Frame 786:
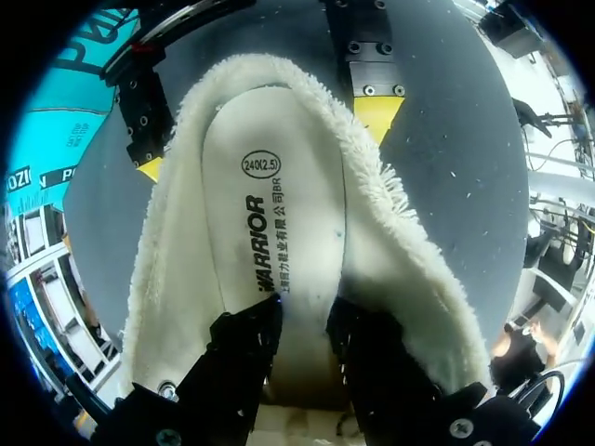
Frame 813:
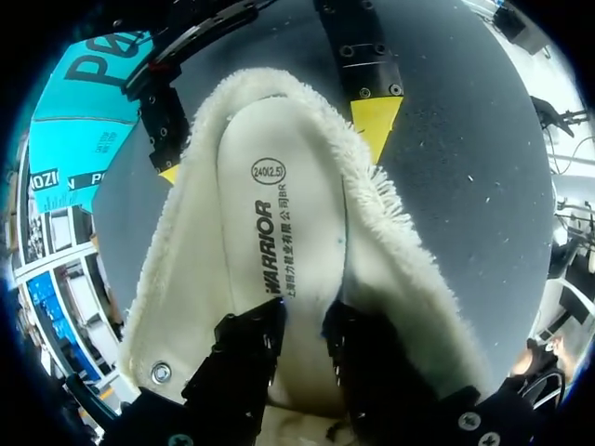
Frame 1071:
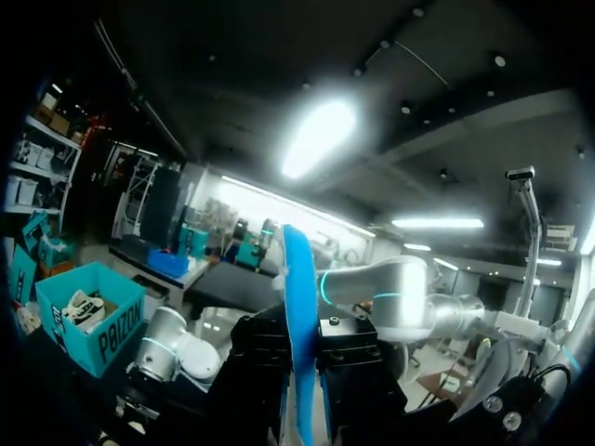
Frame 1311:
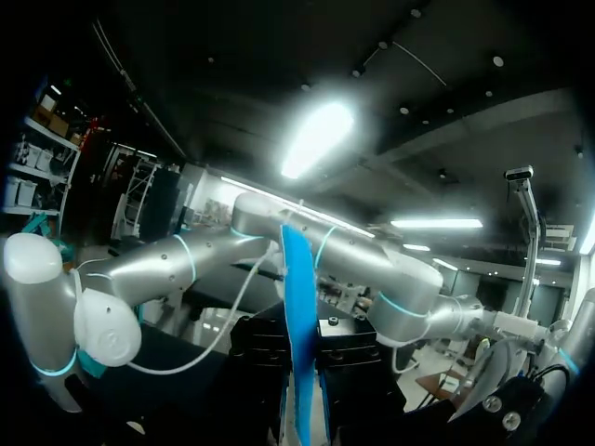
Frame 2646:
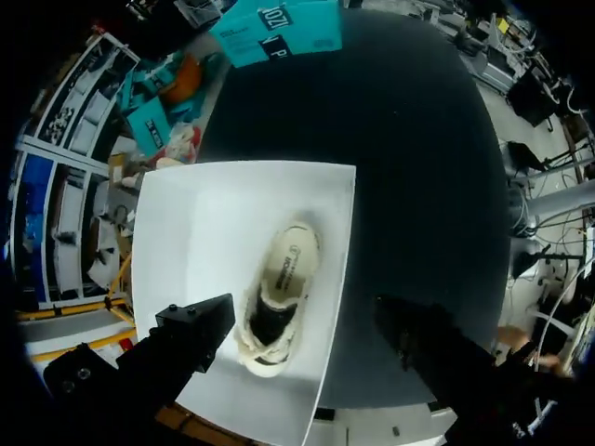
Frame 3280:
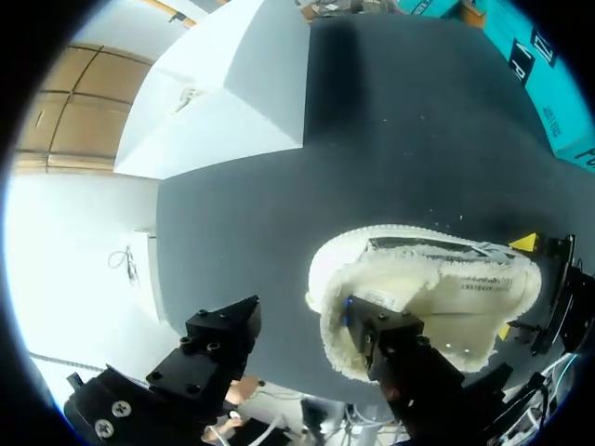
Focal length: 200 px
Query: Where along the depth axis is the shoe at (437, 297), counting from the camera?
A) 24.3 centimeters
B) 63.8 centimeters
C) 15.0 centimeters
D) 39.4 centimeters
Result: C
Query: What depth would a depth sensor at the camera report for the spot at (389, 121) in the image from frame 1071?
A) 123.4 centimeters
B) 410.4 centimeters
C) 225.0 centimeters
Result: C
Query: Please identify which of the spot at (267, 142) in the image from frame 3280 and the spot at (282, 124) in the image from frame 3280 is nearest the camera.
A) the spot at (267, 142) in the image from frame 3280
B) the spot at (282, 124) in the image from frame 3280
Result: B
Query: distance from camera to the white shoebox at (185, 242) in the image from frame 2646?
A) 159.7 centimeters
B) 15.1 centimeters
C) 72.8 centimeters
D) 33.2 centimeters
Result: D
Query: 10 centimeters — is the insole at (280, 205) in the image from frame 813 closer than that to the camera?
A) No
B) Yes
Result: B
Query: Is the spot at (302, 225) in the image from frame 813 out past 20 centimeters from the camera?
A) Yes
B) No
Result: B
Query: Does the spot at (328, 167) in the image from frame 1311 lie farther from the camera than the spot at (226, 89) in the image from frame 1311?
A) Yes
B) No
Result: A
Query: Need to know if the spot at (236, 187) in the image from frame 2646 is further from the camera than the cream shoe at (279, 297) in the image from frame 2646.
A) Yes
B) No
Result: A
